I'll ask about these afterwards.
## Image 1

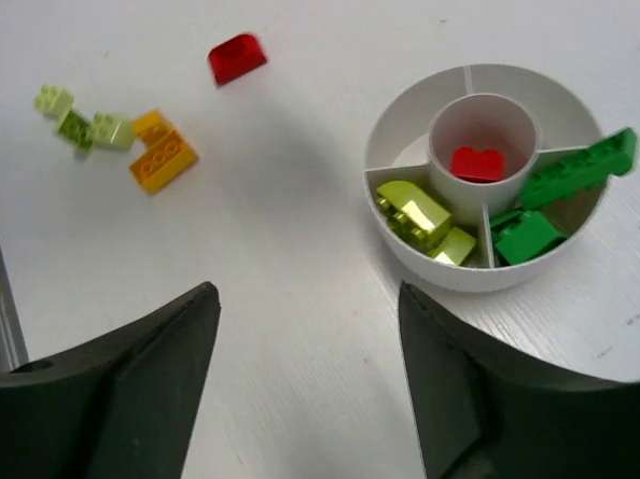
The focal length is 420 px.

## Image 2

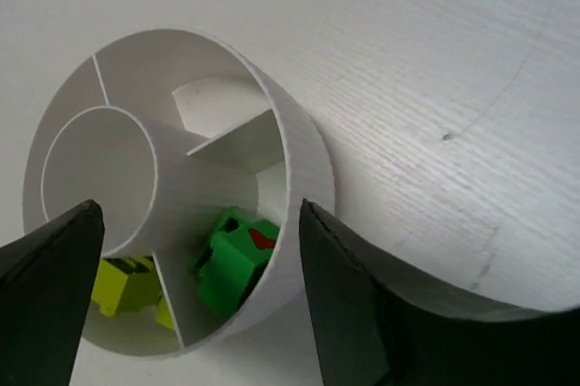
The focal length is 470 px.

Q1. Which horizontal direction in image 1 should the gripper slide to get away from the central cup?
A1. left

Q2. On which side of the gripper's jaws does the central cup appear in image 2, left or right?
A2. left

